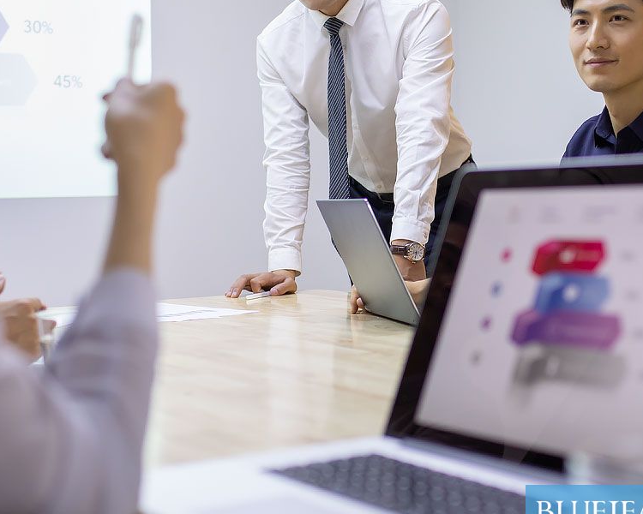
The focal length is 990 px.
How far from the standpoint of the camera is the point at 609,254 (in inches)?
29.8

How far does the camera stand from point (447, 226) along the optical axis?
93cm

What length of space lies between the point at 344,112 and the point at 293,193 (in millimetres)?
294

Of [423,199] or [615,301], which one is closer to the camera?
[615,301]

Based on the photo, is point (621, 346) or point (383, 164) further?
point (383, 164)

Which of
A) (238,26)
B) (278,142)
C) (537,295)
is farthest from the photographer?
(238,26)

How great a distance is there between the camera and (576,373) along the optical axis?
29.2 inches

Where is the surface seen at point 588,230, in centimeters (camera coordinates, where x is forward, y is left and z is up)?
(78, -21, 2)

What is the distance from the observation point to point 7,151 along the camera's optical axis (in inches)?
129

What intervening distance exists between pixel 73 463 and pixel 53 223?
9.79ft

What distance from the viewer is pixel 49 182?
338 cm

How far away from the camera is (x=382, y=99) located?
2.91 m

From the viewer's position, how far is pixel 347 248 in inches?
78.7

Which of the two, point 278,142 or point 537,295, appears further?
point 278,142

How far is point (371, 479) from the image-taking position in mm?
752

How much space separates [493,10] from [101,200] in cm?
185

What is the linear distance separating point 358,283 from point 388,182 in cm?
98

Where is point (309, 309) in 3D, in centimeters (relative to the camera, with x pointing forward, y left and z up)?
(210, 3, -11)

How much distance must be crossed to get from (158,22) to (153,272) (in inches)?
122

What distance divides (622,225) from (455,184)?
0.24 m

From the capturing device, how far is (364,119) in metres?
2.95

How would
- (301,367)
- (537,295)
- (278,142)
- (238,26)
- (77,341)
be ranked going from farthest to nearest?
(238,26)
(278,142)
(301,367)
(537,295)
(77,341)

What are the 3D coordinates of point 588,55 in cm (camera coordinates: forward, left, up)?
(225, -62, 47)
